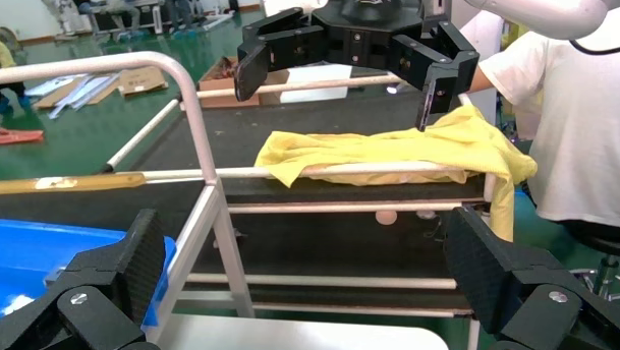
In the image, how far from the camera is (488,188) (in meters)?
1.109

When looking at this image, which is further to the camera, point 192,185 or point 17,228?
point 192,185

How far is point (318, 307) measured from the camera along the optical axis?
127.9 centimetres

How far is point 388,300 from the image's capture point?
1276mm

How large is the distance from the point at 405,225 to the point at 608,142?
2.255ft

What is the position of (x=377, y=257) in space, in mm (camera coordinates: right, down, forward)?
(208, 263, 1400)

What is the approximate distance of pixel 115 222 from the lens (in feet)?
2.272

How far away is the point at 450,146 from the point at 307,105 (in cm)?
68.9

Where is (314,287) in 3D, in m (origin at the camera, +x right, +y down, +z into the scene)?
(0.010, 0.340, 1.322)

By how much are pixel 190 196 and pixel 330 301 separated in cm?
67.4

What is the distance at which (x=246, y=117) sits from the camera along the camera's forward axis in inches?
64.95

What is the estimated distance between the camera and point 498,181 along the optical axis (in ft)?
3.592

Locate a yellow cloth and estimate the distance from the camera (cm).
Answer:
[395,153], 115.4 cm

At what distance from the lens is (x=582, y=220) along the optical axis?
1.128 meters

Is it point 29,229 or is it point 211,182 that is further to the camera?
point 211,182

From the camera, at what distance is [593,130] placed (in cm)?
100.2

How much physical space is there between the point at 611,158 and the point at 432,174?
37.0 centimetres

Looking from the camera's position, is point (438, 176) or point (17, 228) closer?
point (17, 228)
